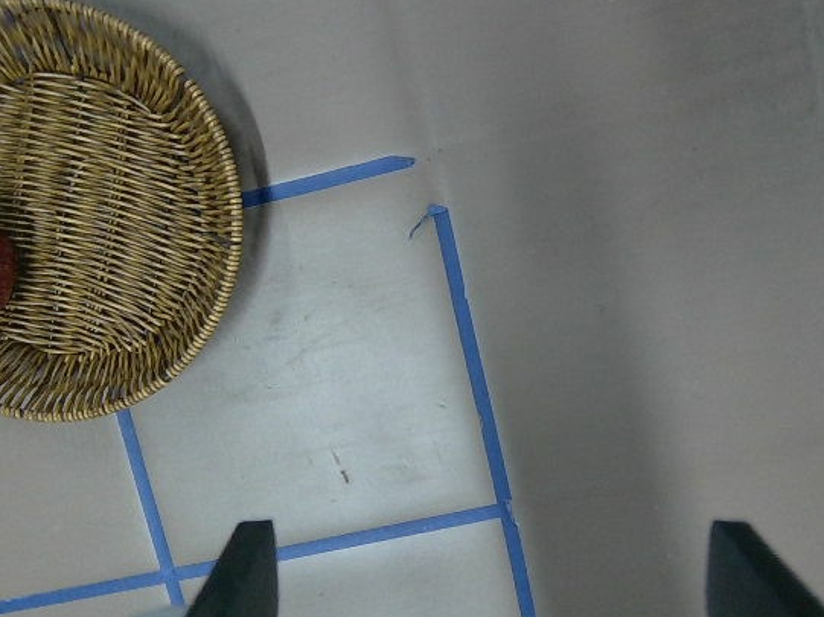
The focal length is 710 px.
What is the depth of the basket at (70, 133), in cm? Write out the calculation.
Real span ≈ 24.3 cm
Edges: (84, 6), (84, 418)
Apparent span = 418 - 6 = 412 px
Depth = focal length · real span / apparent span = 710 · 24.3 / 412 = 41.9 cm
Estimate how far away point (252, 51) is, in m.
0.435
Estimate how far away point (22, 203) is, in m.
0.454
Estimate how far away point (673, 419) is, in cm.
46.2
